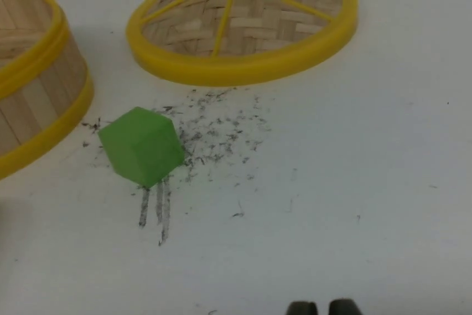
**Question:** To bring the green block seen at x=143, y=147 to the bamboo steamer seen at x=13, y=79, is the motion to the right or to the left in the image?
**Answer:** left

**Question:** Does the green block seen at x=143, y=147 span less than 4 inches in width? Answer yes or no.
**Answer:** yes

**Question:** With the green block seen at x=143, y=147 as the fixed target, is the bamboo steamer moved down or up in the image?
**Answer:** down

